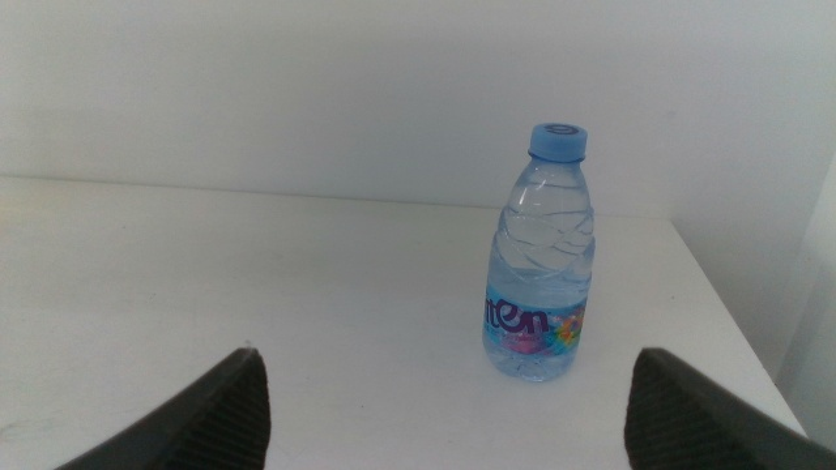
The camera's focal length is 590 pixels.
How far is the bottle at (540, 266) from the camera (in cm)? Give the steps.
True size: about 16.4 cm
Opposite edges: (524, 379), (561, 125)
Apparent size = sqrt((561 - 524)^2 + (379 - 125)^2) = 257 px
Distance = focal length * true size / apparent size = 590 * 16.4 / 257 = 37.6 cm
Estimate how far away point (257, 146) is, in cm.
65.3
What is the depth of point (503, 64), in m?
0.583
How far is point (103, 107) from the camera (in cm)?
65.2
